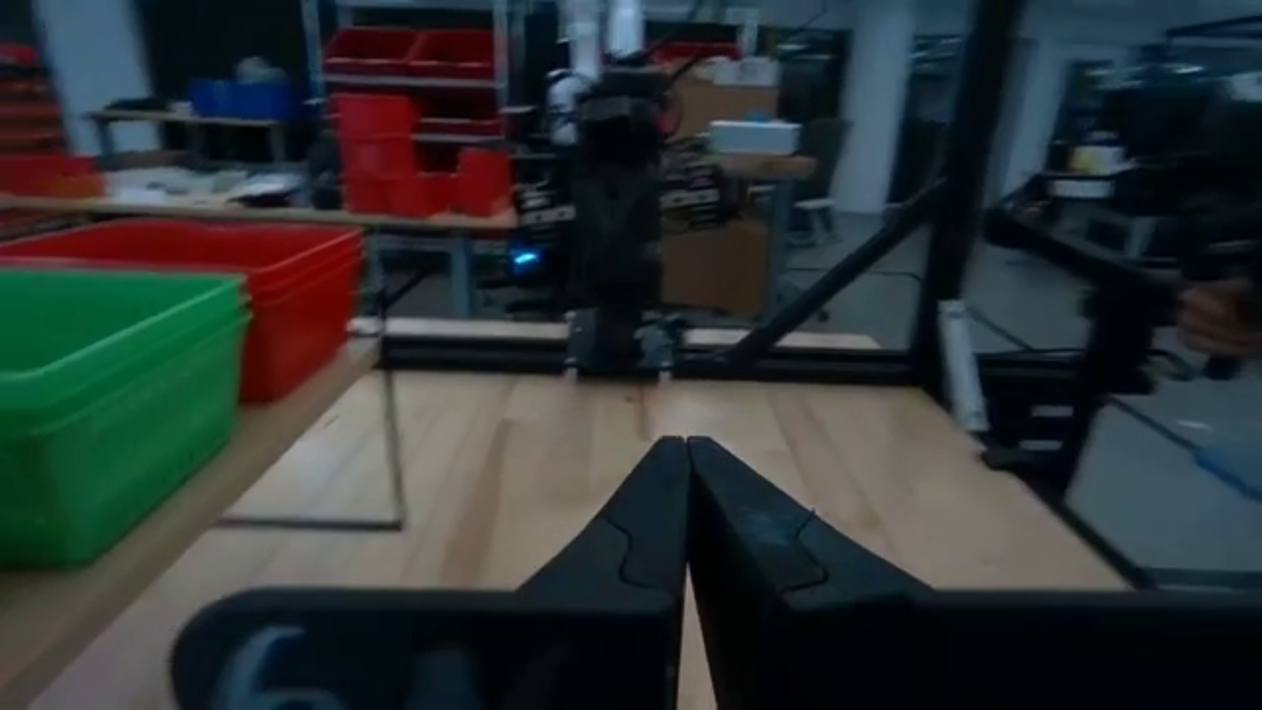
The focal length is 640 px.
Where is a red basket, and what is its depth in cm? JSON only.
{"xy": [365, 50], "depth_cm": 455.4}
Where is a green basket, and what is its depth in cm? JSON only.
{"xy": [121, 354], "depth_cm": 20.5}
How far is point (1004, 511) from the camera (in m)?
0.55
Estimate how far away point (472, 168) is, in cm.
233.1
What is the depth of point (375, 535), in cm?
48.0
